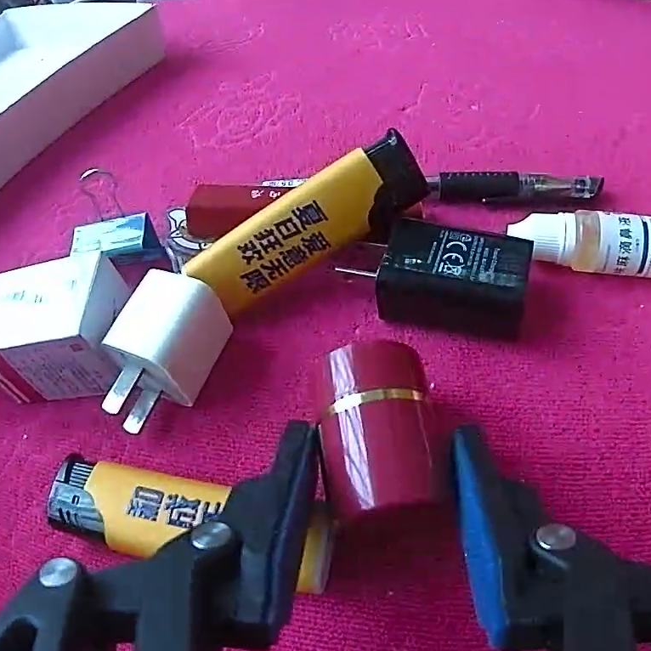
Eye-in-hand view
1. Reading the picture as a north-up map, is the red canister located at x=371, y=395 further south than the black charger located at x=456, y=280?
Yes.
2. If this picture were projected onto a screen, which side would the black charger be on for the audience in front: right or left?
Right.
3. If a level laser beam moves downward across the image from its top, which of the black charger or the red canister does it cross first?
The black charger.
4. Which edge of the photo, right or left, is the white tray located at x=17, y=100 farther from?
Right.
